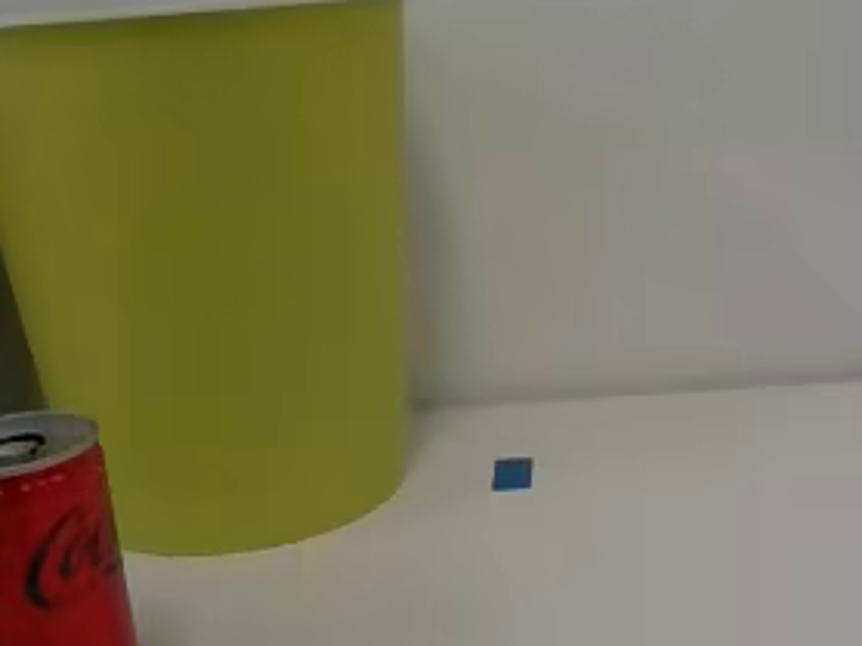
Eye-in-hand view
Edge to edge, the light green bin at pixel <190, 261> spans 16.9 cm.
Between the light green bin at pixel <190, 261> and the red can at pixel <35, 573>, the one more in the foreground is the red can.
